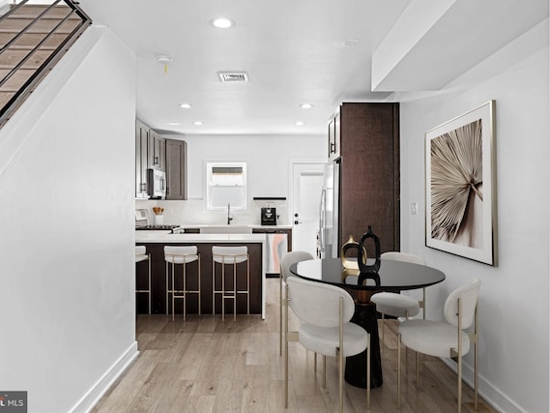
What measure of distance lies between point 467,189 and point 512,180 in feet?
1.55

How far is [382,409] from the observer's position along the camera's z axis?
2441 millimetres

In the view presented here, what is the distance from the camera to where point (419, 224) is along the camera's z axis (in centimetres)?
384

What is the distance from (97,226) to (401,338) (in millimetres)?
2068

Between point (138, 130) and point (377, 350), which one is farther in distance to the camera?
point (138, 130)

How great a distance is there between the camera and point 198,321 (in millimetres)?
4231

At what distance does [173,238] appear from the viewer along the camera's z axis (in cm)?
442

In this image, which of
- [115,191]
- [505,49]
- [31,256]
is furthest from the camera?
[115,191]

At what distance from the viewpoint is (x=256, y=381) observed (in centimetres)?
282

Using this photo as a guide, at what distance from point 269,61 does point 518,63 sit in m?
1.89

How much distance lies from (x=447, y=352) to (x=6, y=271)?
2.29m

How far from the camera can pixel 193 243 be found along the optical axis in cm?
438

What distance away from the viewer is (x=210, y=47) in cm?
311

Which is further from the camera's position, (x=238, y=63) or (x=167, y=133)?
(x=167, y=133)

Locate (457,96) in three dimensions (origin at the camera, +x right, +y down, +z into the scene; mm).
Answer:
(1393, -840, 3021)

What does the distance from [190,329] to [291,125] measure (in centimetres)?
350

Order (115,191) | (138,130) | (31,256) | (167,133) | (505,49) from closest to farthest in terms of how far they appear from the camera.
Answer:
(31,256), (505,49), (115,191), (138,130), (167,133)

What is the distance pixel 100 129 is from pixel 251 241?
2.22 meters

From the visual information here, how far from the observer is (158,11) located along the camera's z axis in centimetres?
253

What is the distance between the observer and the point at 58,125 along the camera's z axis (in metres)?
2.06

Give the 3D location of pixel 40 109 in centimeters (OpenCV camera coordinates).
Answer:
(-115, -47, 191)

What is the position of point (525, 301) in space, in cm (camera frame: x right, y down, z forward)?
(141, 53, 224)

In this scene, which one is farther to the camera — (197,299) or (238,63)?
(197,299)
